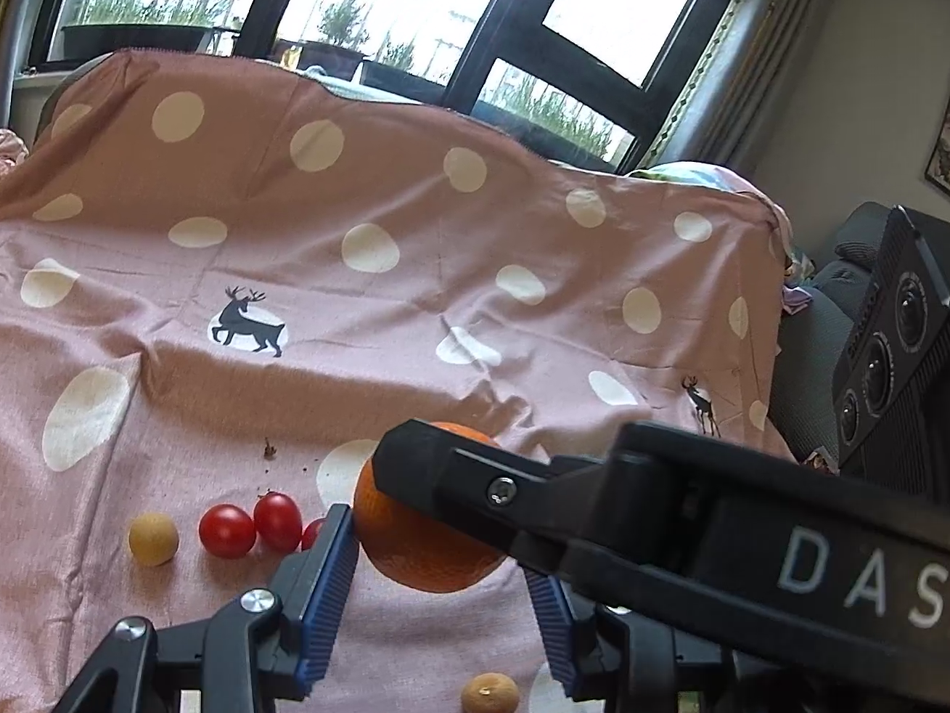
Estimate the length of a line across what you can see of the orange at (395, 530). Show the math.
True size: about 3.6 cm
Endpoints: (353, 500), (471, 584)
Apparent size = sqrt((471 - 353)^2 + (584 - 500)^2) = 145 px
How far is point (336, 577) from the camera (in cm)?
9.4
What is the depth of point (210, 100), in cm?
39.2
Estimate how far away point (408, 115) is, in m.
0.496
